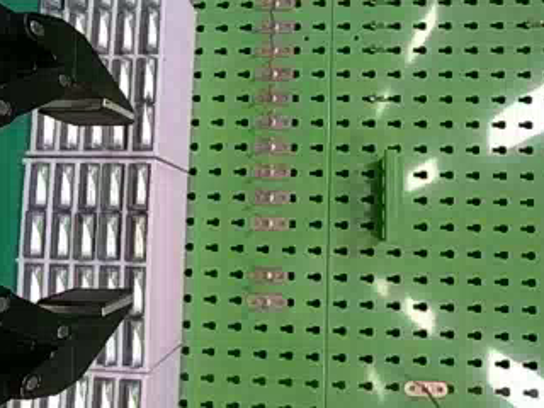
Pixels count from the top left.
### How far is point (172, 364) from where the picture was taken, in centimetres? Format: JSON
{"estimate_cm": 67.1}

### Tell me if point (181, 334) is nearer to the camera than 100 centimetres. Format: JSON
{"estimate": true}

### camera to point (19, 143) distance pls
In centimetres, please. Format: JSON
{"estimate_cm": 60.1}

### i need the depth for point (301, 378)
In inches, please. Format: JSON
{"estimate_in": 26.7}

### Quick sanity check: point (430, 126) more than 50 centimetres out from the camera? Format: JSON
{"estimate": true}

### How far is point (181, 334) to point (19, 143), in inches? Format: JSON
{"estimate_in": 16.8}

